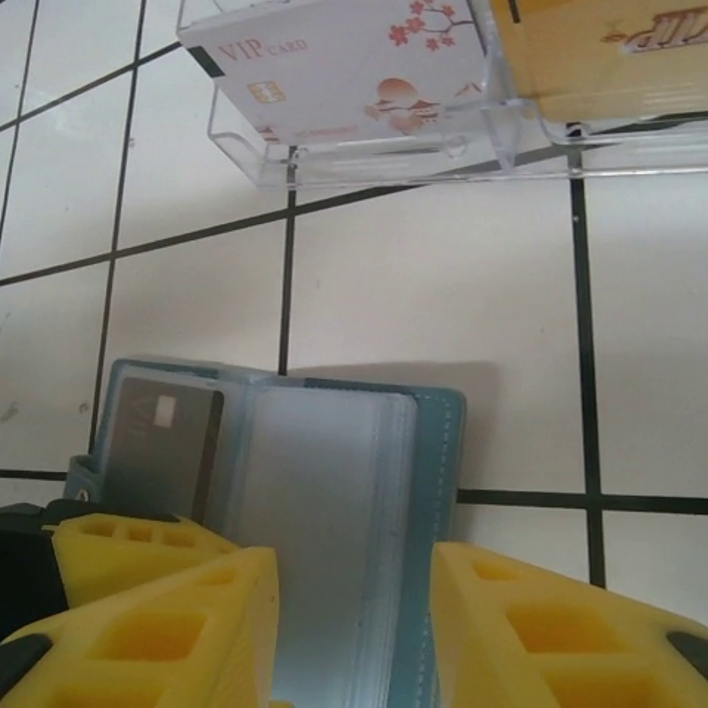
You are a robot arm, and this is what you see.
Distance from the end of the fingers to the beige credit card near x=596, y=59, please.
0.135 metres
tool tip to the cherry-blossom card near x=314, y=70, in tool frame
Left: 0.011 metres, then up: 0.073 metres, then forward: 0.131 metres
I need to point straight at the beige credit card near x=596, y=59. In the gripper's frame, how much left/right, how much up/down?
Right: 0.061 metres, then up: 0.075 metres
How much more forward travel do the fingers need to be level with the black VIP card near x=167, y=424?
0.111 metres
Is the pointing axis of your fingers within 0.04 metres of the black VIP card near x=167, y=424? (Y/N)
N
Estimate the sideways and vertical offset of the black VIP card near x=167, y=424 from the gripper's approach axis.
Left: 0.066 metres, then down: 0.043 metres
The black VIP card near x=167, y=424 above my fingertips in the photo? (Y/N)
Y
